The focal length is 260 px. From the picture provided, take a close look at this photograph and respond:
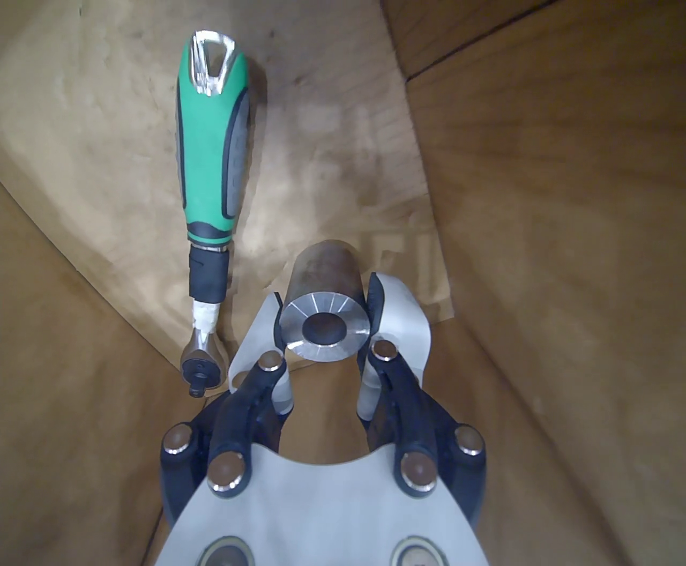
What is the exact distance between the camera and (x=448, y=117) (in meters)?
0.09

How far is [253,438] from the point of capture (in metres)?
0.07

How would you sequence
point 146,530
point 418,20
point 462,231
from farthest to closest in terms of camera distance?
point 146,530 > point 462,231 > point 418,20

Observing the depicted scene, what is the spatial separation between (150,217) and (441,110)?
0.508 ft

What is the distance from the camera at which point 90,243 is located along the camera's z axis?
0.496 ft

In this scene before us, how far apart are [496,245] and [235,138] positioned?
11.4cm

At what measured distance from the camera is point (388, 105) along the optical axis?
12.0 cm

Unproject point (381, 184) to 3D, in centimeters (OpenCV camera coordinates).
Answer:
(2.6, -5.5, 13.9)

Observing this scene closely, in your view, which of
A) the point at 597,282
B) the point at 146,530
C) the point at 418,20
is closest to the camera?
the point at 597,282

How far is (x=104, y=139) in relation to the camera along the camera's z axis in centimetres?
12.3

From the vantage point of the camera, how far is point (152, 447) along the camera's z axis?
0.17m

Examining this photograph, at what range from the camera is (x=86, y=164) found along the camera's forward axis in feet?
0.42

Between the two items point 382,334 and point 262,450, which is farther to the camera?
point 382,334

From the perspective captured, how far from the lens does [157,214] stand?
14.4 cm

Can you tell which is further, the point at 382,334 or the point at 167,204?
the point at 167,204

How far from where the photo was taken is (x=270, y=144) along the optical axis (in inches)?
5.04

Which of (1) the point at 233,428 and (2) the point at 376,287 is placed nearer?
(1) the point at 233,428

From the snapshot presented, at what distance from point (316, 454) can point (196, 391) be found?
0.09 metres

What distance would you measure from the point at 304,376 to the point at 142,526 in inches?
5.05

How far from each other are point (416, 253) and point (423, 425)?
0.11 meters

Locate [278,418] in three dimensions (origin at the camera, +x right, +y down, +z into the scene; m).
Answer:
(-0.019, 0.046, 0.091)

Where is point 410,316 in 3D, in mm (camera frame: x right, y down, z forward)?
(29, 12, 99)

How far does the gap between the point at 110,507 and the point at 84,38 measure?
0.779 feet
